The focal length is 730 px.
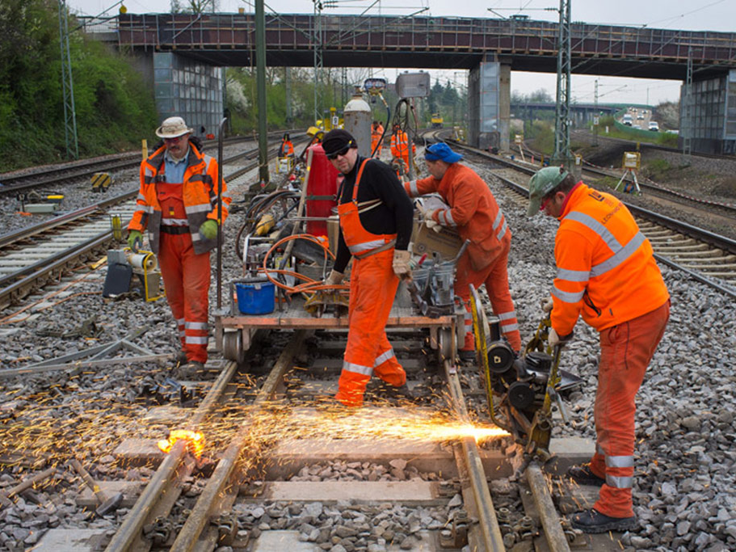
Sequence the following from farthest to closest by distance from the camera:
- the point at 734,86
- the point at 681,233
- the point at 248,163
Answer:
the point at 734,86
the point at 248,163
the point at 681,233

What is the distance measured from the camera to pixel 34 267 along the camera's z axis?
9.47m

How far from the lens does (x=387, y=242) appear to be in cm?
507

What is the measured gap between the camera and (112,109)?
1538 inches

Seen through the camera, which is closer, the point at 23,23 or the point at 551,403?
the point at 551,403

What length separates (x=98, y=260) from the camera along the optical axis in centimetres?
1073

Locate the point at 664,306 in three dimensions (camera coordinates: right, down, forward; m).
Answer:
(1.55, 0.16, 3.87)

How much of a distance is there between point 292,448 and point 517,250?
7.64 meters

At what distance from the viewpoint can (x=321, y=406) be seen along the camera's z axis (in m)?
5.12

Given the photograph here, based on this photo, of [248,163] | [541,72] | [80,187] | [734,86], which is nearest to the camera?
[80,187]

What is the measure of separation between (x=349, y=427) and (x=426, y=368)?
4.77 ft

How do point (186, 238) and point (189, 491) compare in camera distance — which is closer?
point (189, 491)

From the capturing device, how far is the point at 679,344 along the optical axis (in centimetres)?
661

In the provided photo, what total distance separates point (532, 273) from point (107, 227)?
7428 millimetres

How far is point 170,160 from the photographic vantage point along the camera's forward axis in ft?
19.7

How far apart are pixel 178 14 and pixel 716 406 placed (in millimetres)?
41179

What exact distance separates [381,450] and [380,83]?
14709 millimetres

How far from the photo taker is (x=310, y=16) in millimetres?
42821

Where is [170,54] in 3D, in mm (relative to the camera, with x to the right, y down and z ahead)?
(-11307, -12644, 41770)

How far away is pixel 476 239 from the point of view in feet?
20.0

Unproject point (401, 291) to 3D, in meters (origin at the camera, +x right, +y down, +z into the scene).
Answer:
(0.29, 0.14, 6.55)

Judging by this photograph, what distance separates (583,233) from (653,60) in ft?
146

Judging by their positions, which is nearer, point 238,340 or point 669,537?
point 669,537
